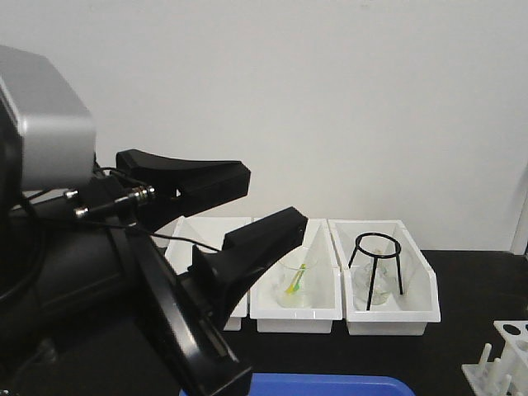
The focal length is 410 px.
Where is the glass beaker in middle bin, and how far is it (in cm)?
(296, 294), 80.5 cm
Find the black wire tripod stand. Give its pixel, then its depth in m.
(356, 242), 0.858 m
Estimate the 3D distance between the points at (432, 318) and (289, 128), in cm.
44.6
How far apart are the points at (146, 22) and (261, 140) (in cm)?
31.6
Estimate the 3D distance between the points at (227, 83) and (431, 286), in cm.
53.5
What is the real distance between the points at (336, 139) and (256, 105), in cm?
18.2
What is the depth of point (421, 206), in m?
0.917
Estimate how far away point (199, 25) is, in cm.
76.6
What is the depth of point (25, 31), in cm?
77.1
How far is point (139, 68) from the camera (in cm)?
80.4
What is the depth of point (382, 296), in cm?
79.2
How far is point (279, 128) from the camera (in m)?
0.844
